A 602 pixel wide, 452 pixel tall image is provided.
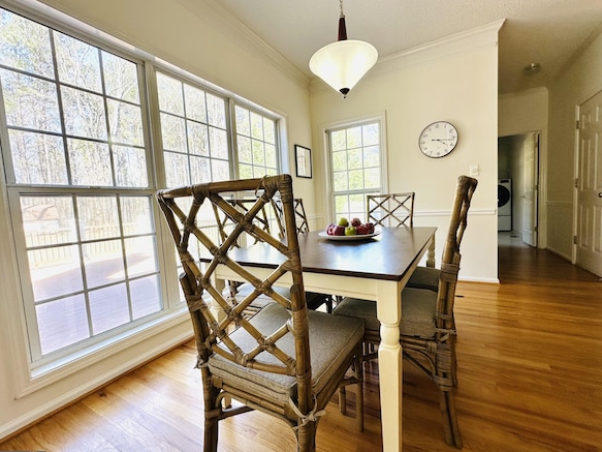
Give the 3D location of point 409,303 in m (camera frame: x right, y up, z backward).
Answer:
(0.47, -0.34, -1.17)

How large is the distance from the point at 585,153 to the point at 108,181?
16.2 ft

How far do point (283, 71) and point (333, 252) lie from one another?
9.39 ft

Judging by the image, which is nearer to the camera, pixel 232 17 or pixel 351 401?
pixel 351 401

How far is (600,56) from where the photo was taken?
9.44 ft

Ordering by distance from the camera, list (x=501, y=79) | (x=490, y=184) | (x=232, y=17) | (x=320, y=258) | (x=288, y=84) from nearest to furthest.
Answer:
(x=320, y=258)
(x=232, y=17)
(x=490, y=184)
(x=288, y=84)
(x=501, y=79)

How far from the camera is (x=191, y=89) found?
7.44 ft

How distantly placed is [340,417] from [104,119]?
212 centimetres

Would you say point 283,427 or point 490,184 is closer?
point 283,427

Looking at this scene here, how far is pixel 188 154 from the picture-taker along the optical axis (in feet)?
7.29

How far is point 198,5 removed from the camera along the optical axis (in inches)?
85.5

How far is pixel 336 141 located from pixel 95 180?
9.76 feet

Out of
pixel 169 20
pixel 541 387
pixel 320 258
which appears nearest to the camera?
pixel 320 258

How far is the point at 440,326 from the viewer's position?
104 cm

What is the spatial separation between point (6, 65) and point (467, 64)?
368cm

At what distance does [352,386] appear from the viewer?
4.92ft

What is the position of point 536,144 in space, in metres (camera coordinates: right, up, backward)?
(3.94, 1.36, -4.53)

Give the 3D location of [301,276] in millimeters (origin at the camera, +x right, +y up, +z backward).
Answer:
(1, -118, -633)

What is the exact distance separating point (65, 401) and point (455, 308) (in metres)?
2.73

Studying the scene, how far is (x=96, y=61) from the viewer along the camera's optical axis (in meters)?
1.65

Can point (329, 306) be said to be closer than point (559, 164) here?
Yes

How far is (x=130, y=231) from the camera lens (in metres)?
1.82

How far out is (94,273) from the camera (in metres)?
1.62
